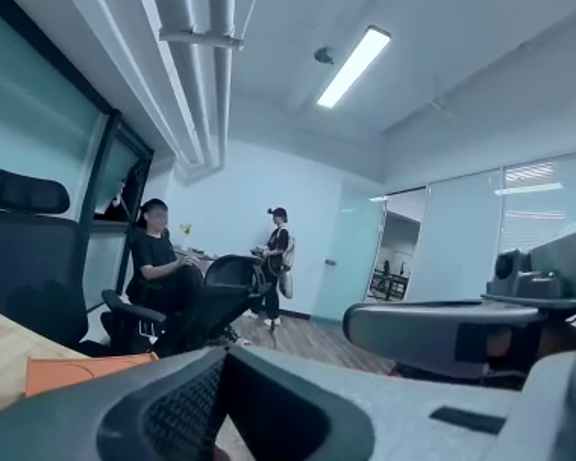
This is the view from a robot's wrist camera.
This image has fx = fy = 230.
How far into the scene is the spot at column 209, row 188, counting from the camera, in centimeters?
About 316.9 centimeters.

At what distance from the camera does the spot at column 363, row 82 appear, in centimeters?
Its depth is about 288.1 centimeters.

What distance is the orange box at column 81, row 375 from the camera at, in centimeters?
I'd say 23.1 centimeters.

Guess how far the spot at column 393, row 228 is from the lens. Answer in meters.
4.335 meters from the camera.

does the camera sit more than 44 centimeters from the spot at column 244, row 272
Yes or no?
yes

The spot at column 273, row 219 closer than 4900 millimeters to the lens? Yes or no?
yes

